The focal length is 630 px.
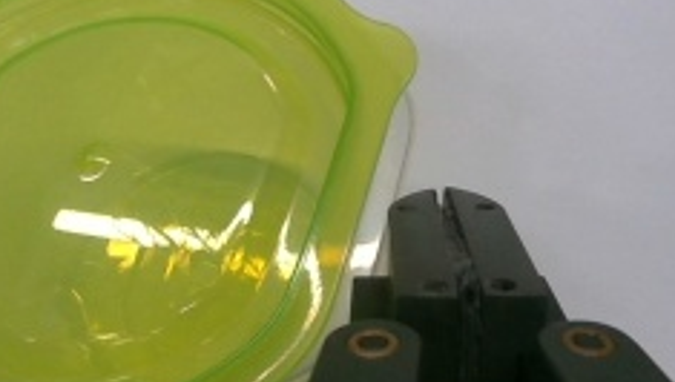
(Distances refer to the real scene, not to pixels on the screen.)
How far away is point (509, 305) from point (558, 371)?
0.044ft

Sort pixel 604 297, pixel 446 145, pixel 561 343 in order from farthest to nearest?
pixel 446 145 > pixel 604 297 > pixel 561 343

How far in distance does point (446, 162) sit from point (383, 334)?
0.110 meters

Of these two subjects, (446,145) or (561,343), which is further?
(446,145)

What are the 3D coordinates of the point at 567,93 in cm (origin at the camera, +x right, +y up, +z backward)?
(7.0, 3.0, -18.5)

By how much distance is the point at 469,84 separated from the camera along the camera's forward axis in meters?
0.190

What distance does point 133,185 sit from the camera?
179mm

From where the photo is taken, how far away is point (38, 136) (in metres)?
0.187

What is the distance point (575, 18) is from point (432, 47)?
47mm

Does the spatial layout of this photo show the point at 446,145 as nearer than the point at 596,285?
No

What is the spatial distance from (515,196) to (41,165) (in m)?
0.134

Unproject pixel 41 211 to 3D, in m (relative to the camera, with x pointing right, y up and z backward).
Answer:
(-0.081, -0.006, -0.179)

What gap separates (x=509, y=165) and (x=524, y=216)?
1.6cm

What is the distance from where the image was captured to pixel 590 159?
0.572 ft

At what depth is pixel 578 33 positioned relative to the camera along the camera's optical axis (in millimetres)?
193

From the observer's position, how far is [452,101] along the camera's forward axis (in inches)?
7.39

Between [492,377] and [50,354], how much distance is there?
0.414ft

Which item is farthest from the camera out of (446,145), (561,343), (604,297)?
(446,145)

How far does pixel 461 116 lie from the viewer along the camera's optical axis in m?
0.185

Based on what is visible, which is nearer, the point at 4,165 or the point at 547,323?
the point at 547,323

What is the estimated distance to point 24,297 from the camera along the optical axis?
0.559ft

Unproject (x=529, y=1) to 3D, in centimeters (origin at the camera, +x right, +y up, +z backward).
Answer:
(6.3, 6.2, -20.1)

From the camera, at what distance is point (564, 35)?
193 millimetres
